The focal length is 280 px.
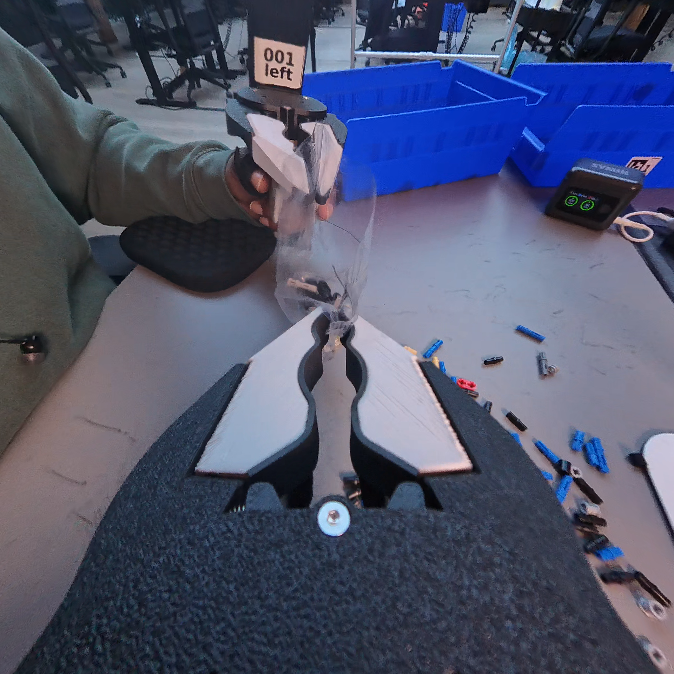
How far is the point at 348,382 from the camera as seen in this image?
0.789 feet

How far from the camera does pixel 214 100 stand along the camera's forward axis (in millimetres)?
2847

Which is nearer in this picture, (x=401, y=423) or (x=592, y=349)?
(x=401, y=423)

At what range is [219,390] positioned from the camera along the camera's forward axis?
85 mm

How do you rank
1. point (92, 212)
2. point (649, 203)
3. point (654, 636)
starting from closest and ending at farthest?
1. point (654, 636)
2. point (92, 212)
3. point (649, 203)

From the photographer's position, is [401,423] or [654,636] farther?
[654,636]

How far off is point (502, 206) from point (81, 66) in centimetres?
526.6

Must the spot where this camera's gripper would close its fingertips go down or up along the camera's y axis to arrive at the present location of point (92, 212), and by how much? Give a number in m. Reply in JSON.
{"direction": "up", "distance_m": 0.142}

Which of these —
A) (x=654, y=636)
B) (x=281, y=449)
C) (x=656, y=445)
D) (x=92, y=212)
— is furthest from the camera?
(x=92, y=212)

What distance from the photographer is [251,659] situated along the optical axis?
37mm

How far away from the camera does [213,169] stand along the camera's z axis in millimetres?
298

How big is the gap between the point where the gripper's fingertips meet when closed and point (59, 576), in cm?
22.5

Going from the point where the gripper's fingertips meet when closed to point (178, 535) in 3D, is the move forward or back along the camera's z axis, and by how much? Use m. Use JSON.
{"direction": "back", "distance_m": 0.100}

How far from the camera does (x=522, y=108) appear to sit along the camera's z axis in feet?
1.220

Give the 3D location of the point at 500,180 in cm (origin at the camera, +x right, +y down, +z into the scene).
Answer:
(25.7, -24.7, 44.5)

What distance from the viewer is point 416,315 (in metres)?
0.284

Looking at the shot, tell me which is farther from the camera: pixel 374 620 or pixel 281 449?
pixel 281 449

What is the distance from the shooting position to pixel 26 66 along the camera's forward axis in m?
0.267

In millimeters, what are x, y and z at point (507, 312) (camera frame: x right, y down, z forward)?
(172, -25, 285)

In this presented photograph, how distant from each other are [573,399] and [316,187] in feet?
0.833

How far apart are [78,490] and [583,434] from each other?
35.9cm

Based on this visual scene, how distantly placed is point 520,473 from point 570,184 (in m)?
0.434

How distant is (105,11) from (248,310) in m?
5.485

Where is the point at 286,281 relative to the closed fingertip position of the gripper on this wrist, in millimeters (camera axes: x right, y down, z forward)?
(-28, -17, 5)

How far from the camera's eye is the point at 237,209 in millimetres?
315

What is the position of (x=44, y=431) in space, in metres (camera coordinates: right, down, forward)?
(-0.224, 0.072, 0.217)

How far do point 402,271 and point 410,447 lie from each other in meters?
0.278
